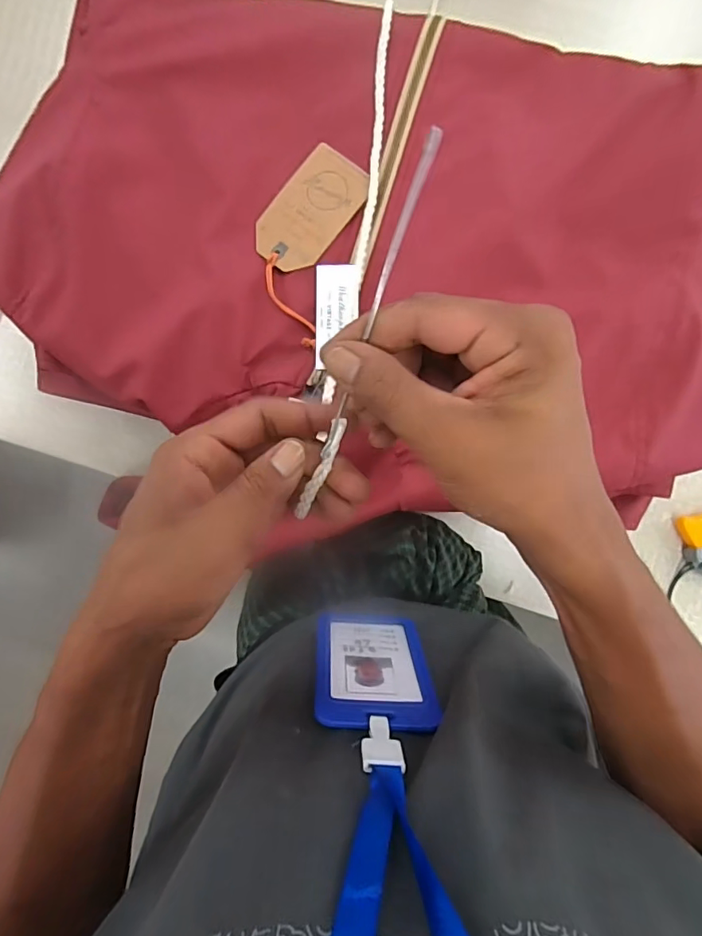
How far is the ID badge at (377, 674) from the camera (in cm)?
31.4
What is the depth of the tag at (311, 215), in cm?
39.2
